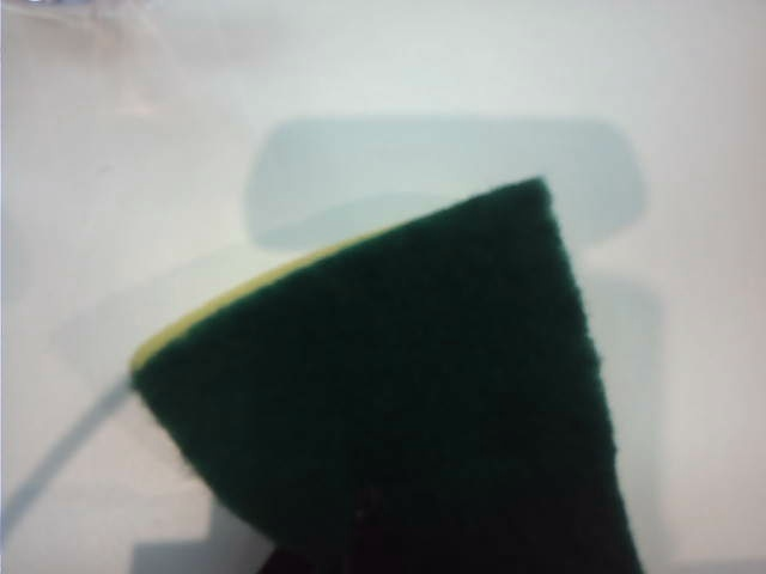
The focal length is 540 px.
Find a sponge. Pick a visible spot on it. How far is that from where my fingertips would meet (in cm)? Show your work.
Where the fingertips would meet: pixel (340, 506), depth ≈ 9.5 cm
Sponge: pixel (397, 385), depth ≈ 8.6 cm
Ahead = object depth − fingertip depth = 8.6 − 9.5 = -0.9 cm
Right of the fingertips ≈ 1.0 cm
Down from the fingertips ≈ -2.3 cm
Total distance = √(ahead² + right² + down²) = √((-0.9)² + 1.0² + (-2.3)²) = 2.7 cm
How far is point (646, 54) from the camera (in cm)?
12.4
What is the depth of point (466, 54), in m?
0.12
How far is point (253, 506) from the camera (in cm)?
8.3
